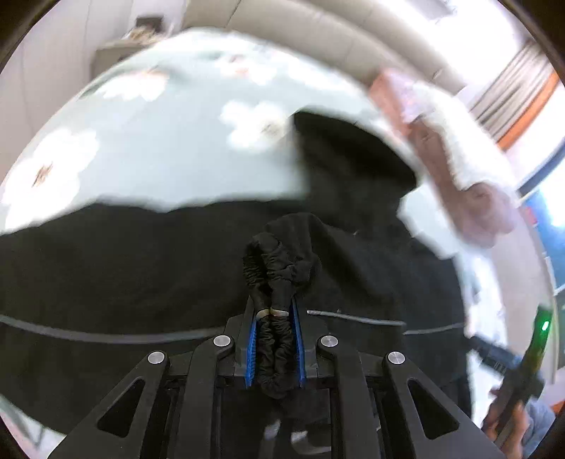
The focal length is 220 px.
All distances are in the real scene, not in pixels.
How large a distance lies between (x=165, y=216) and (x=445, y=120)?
1047 millimetres

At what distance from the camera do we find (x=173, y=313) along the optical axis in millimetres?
144

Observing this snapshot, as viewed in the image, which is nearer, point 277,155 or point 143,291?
point 143,291

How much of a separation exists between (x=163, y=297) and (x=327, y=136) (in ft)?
1.042

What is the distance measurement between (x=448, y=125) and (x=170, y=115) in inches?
38.39

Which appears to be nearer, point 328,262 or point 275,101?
point 328,262

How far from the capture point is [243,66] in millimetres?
510

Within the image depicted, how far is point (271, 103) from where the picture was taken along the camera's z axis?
1.400ft

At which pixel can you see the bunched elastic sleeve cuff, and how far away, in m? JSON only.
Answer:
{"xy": [279, 268], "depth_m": 0.111}

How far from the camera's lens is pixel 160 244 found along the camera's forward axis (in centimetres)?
16.8

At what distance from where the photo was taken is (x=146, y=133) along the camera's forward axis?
25.2 cm

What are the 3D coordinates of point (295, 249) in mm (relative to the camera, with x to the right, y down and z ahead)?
(11, 5, 128)

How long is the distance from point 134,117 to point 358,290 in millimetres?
405

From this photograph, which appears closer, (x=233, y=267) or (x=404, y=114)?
(x=233, y=267)

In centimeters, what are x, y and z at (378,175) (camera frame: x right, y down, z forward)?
(19.1, -12.3, 36.7)

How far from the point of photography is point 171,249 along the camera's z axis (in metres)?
0.172

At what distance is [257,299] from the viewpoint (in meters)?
0.103

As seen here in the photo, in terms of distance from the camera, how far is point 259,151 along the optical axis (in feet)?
1.060

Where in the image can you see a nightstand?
(116,53)
